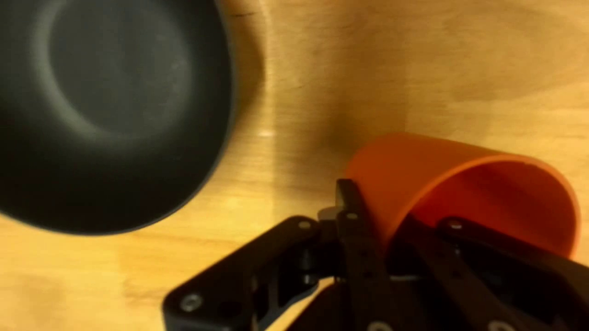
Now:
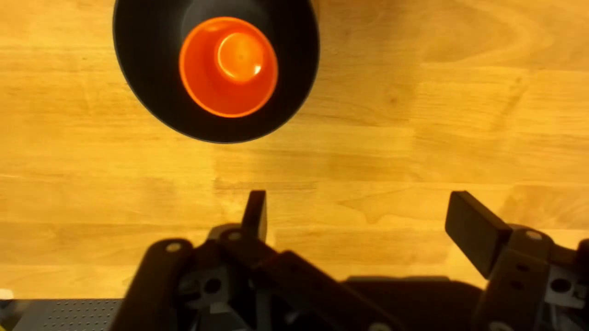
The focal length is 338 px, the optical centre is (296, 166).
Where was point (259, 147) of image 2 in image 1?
[190, 234]
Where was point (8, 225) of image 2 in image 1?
out of view
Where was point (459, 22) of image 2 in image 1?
[509, 35]
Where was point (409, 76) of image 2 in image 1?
[428, 124]
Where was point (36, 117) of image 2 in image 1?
out of view
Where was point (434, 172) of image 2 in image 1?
hidden
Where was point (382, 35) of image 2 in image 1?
[377, 56]
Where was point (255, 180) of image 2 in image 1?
hidden
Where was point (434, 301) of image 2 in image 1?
on the gripper
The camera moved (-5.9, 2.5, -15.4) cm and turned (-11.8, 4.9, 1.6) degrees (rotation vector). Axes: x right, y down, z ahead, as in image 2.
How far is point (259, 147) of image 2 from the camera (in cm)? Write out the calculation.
Match in image 1: (190, 234)
Lens distortion: small
With the camera's turn undone = (190, 234) rotated by (11.8, -4.9, -1.6) degrees = (161, 168)
Shift in x = 161 - 259 = -98 px
Pixels from centre = 161 - 296 = -135 px
Depth = (focal length × move right - pixels from centre × move ahead) / shift = (338 × (-5.9) - (-135) × (-15.4)) / (-98) = (-1994.2 - 2079) / (-98) = -4073.2 / (-98) = 41.6 cm
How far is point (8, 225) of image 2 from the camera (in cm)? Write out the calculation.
Match in image 1: out of view, so can't triangulate
Estimated depth ≈ 44.7 cm
